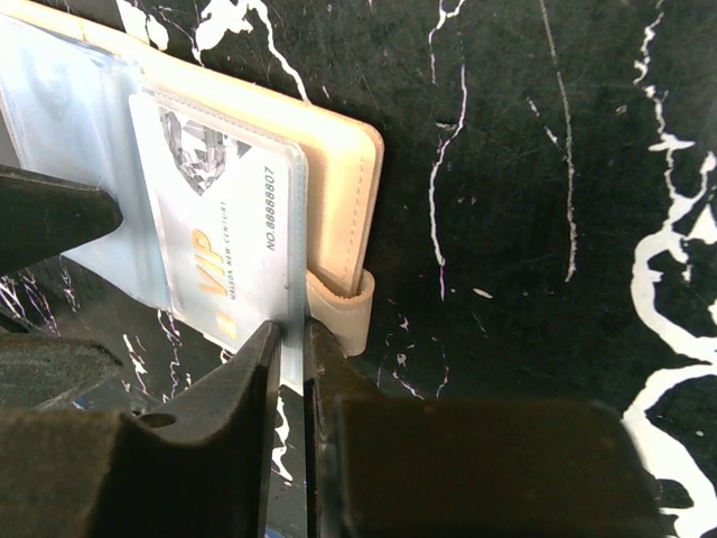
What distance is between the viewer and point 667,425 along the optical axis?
110mm

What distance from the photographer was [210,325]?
0.17 meters

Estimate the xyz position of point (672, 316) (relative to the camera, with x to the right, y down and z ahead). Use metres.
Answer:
(0.060, 0.009, 0.098)

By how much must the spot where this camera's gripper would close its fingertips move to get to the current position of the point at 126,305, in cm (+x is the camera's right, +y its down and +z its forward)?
(-8.7, -0.2, 6.9)

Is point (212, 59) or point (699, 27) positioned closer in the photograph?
point (699, 27)

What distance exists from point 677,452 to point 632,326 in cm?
3.4

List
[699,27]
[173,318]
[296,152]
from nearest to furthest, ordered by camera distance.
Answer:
[699,27] < [296,152] < [173,318]

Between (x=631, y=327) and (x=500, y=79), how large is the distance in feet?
0.18

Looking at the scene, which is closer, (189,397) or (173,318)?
(189,397)

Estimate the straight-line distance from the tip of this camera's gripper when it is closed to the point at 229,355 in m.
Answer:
0.06

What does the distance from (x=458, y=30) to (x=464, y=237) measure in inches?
1.66

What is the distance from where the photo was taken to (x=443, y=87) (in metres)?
0.10

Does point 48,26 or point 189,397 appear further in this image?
point 48,26

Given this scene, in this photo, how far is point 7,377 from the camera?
10.5cm

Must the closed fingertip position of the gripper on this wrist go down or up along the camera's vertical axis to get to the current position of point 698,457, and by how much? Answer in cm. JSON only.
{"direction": "down", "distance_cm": 2.2}

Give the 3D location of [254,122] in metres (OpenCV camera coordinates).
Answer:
(-0.025, -0.035, 0.116)

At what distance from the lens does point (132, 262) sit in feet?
0.57

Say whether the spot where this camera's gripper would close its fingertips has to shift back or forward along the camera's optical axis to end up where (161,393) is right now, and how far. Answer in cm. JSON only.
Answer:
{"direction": "forward", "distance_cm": 10.1}

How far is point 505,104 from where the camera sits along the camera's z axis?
0.09 metres

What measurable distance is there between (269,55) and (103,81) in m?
0.06

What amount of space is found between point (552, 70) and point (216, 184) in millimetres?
82

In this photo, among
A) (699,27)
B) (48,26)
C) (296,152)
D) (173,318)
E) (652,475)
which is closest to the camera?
(652,475)

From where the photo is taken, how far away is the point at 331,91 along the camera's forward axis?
0.11m

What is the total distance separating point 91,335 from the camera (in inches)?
10.23

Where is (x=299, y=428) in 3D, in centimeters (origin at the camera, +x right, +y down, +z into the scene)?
(-2.4, 6.4, 19.2)

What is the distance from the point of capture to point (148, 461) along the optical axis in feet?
0.14

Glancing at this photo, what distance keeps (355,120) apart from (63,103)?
10.6 cm
